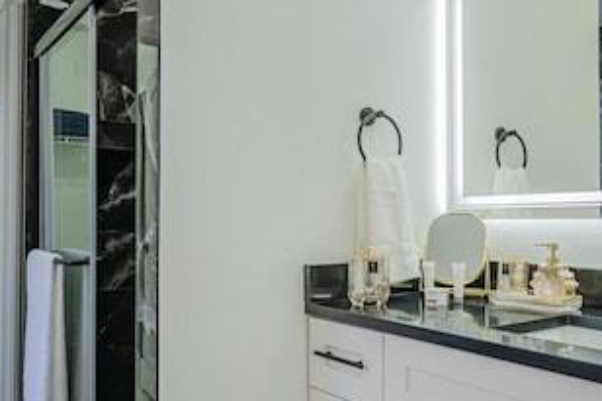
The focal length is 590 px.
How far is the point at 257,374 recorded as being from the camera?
1566 millimetres

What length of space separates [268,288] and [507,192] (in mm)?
822

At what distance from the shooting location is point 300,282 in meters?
1.65

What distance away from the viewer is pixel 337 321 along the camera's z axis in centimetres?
155

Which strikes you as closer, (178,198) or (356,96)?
(178,198)

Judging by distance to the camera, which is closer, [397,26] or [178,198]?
[178,198]

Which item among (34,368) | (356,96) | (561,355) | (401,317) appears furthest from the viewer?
(34,368)

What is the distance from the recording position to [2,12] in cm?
262

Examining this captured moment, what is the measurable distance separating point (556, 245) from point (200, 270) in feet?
3.17

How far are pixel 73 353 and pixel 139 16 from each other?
118 cm

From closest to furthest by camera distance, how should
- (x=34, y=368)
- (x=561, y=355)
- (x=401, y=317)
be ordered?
(x=561, y=355) → (x=401, y=317) → (x=34, y=368)

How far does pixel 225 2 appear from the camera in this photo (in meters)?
1.54

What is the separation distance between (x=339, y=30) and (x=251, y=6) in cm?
29

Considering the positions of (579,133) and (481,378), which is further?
(579,133)

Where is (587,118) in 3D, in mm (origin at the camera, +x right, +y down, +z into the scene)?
(824, -236, 1631)

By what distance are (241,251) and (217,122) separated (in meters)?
0.34

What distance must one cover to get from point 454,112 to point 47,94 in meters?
1.57

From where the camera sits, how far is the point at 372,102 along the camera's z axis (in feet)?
5.94

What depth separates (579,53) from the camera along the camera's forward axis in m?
1.66

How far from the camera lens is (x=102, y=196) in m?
1.92

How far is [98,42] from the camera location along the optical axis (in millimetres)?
1944

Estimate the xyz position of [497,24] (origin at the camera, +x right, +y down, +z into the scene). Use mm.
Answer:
(643, -572, 1871)

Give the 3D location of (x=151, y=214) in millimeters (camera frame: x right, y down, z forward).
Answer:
(-350, 32, 1442)
